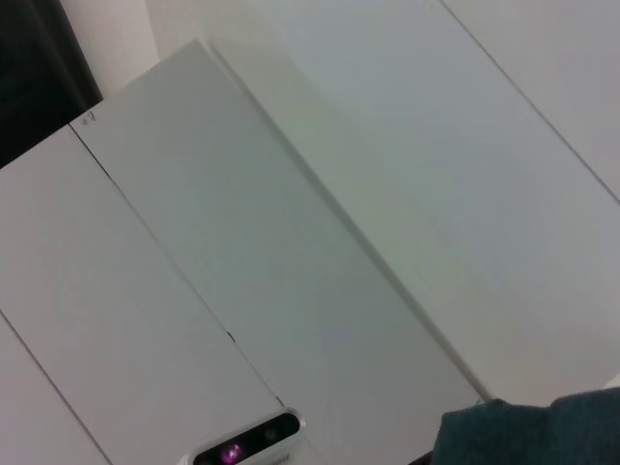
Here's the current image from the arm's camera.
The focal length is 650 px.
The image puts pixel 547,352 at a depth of 1.0m.
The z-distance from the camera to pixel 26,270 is 1.5m.
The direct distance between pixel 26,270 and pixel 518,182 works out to 1.1m.
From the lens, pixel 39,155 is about 1.5m away.
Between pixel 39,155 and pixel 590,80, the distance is 1.3m.
